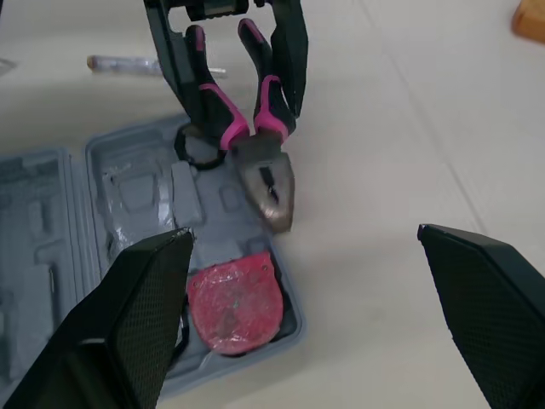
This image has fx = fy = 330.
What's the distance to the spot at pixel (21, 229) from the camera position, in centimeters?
The spot at pixel (21, 229) lies at roughly 25.8 centimeters from the camera.
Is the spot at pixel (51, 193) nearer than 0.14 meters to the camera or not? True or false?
false
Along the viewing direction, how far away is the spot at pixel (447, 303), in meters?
The camera sees the spot at pixel (447, 303) at a depth of 0.087 meters.
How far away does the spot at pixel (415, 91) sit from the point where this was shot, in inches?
The spot at pixel (415, 91) appears at a camera distance of 15.5 inches.
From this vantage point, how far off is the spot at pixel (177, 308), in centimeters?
The spot at pixel (177, 308) is at a depth of 8.6 centimeters.
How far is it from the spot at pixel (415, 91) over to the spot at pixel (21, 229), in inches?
The distance separating the spot at pixel (415, 91) and the spot at pixel (21, 229) is roughly 16.4 inches.
